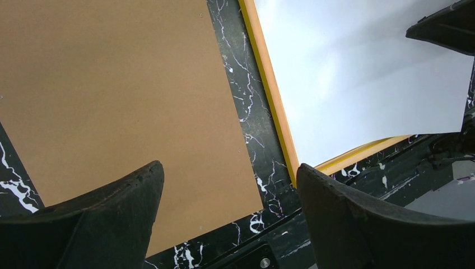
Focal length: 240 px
For the next grasp on the brown board near (116,102), shift left or shift right?

left

In the approach direction, what's the distance between the fingertips and the brown board near (116,102)? (in inches) Just the number.

6.7

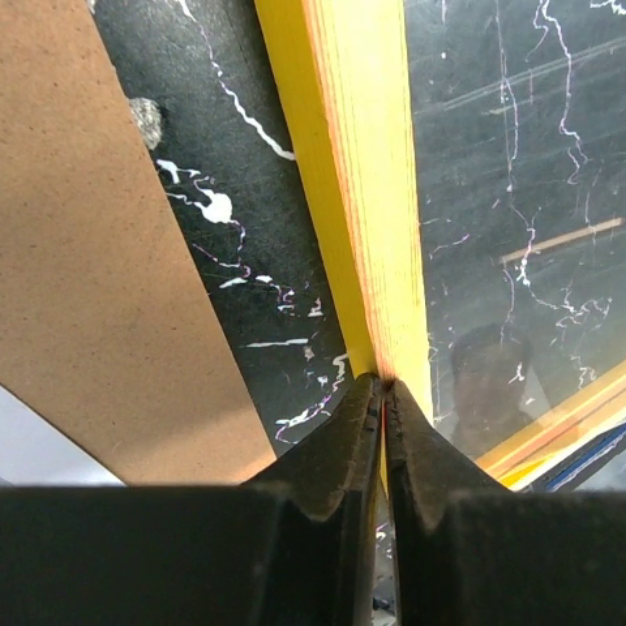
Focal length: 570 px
For the next grasp on the brown backing board near (14,235), shift left or shift right?

left

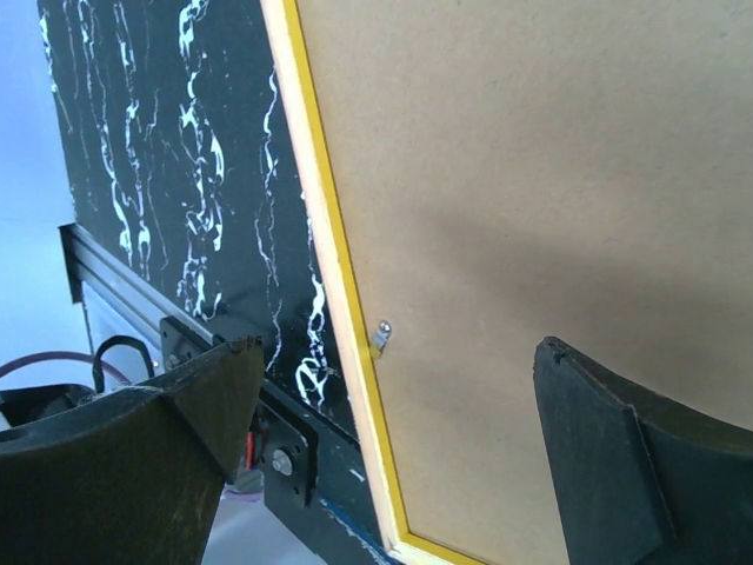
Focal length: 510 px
For the next grasp on the brown board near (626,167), shift left or shift right?

right

